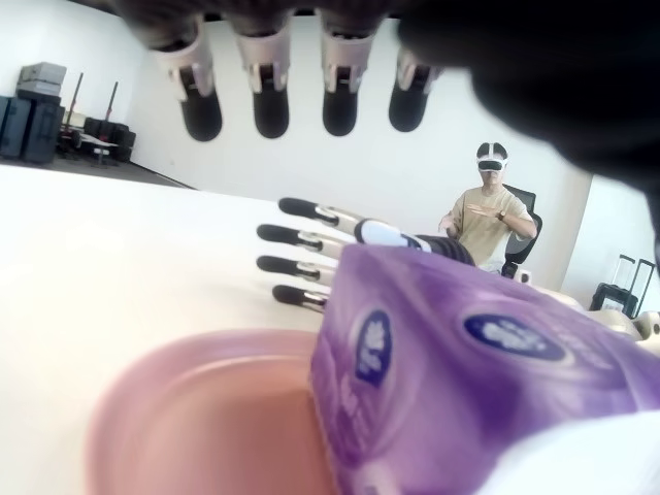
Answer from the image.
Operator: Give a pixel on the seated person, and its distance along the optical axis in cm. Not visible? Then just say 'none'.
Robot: 485,211, 205 cm
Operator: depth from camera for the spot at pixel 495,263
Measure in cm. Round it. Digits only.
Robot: 205
